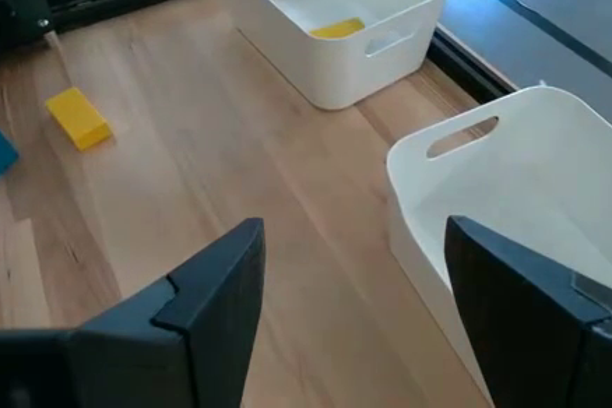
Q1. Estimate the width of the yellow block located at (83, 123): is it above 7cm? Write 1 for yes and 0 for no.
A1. 0

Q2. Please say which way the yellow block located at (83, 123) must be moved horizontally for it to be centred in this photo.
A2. right

